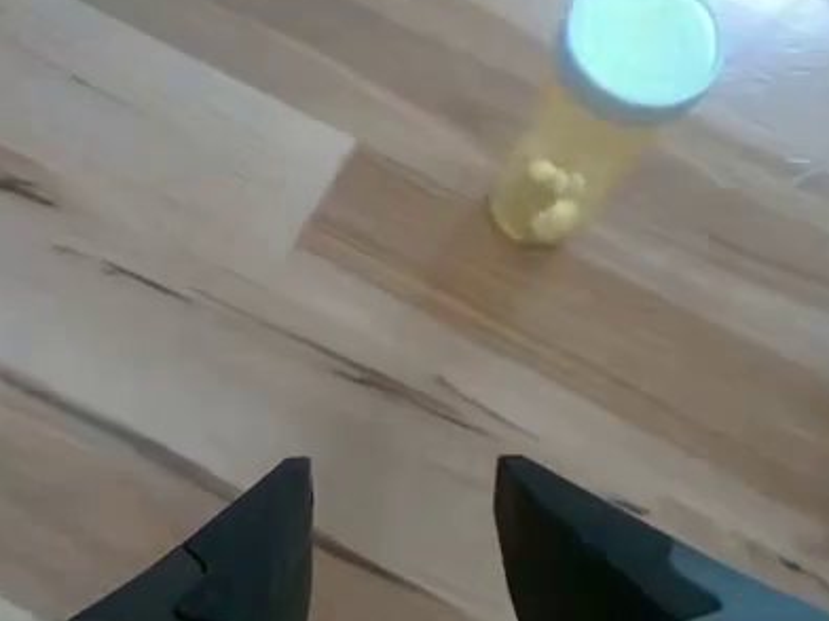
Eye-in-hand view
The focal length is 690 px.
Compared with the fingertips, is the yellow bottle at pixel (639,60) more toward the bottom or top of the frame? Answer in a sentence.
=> The yellow bottle at pixel (639,60) is nearer the top of the frame than the fingertips.
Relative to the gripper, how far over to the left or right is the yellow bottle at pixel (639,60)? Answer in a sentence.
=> Lining my fingers up with the yellow bottle at pixel (639,60) takes a sideways move of 0.036m right.
